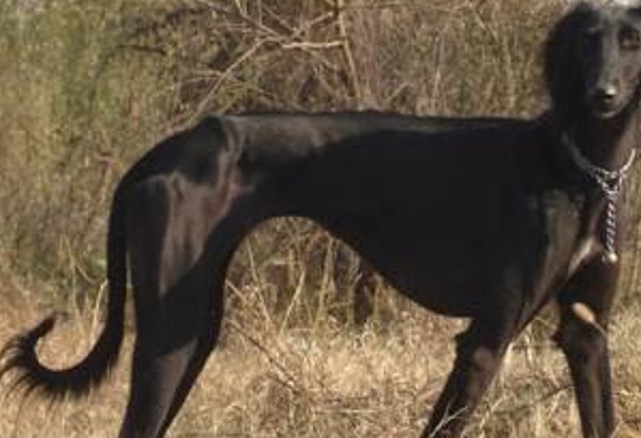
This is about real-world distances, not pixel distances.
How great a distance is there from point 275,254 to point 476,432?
370 cm

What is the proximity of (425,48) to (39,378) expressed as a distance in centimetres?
457

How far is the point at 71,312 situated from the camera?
9.53 metres

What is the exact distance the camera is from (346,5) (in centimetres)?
923

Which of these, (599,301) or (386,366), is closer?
(599,301)

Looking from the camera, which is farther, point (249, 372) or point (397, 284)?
point (249, 372)

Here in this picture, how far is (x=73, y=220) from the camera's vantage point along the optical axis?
35.8 feet

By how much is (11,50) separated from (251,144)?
24.6 ft

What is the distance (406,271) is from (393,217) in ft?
0.59

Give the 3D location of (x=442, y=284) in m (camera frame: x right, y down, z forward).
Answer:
(0.37, 0.20, 4.86)

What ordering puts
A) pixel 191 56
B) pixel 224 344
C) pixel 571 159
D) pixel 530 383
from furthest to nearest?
1. pixel 191 56
2. pixel 224 344
3. pixel 530 383
4. pixel 571 159

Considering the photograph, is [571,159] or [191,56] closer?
[571,159]

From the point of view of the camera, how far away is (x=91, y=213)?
1060 centimetres

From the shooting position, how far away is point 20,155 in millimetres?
13925

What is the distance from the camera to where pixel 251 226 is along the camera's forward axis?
484 cm

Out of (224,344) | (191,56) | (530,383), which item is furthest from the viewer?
(191,56)

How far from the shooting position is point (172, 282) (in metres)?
4.77

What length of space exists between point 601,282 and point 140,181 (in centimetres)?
140

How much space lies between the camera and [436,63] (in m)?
9.20

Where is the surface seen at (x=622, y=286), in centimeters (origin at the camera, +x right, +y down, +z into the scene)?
(159, 36, 846)

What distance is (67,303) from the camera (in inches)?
406

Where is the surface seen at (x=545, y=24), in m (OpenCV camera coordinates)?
(1.26, -1.09, 8.99)

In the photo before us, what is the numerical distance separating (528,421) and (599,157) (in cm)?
144
